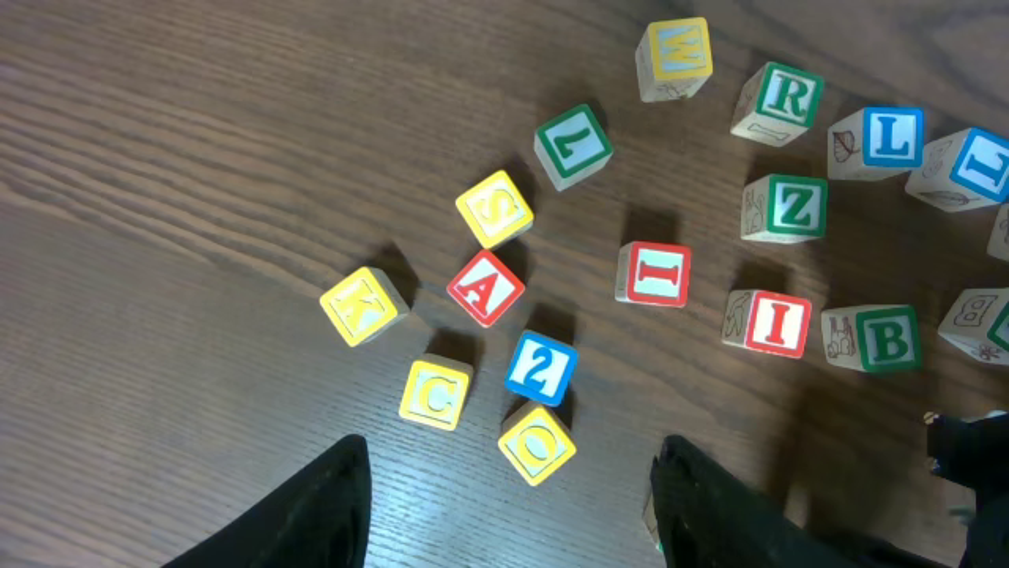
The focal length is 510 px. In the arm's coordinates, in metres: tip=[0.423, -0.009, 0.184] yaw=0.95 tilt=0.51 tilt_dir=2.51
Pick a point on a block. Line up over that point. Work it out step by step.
Block: pixel (573, 147)
Spot straight below the gripper: (502, 362)
Offset right in the image ≈ 0.034 m
Offset up in the image ≈ 0.110 m
Image right, in the arm's axes = (cos(yaw), sin(yaw)) = (cos(0.95), sin(0.95)) = (0.582, 0.813)
Image up, in the arm's axes = (-sin(yaw), cos(yaw)) = (-0.813, 0.582)
Move = offset right × image right + offset up × image up = 0.034 × (0.582, 0.813) + 0.110 × (-0.813, 0.582) = (-0.070, 0.092) m
New position = tip + move = (0.423, -0.009) + (-0.070, 0.092) = (0.353, 0.083) m
Distance to move = √((-0.070)² + 0.092²) = 0.116 m
Already lined up (within 0.02 m)? 0.116 ≥ 0.02, so no
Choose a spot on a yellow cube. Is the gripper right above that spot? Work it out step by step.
Yellow cube: pixel (492, 205)
Spot straight below the gripper: (502, 362)
Offset right in the image ≈ -0.006 m
Offset up in the image ≈ 0.081 m
Image right, in the arm's axes = (cos(yaw), sin(yaw)) = (cos(0.95), sin(0.95)) = (0.582, 0.813)
Image up, in the arm's axes = (-sin(yaw), cos(yaw)) = (-0.813, 0.582)
Move = offset right × image right + offset up × image up = -0.006 × (0.582, 0.813) + 0.081 × (-0.813, 0.582) = (-0.069, 0.042) m
New position = tip + move = (0.423, -0.009) + (-0.069, 0.042) = (0.354, 0.033) m
Distance to move = √((-0.069)² + 0.042²) = 0.081 m
Lined up (within 0.02 m)? 0.081 ≥ 0.02, so no
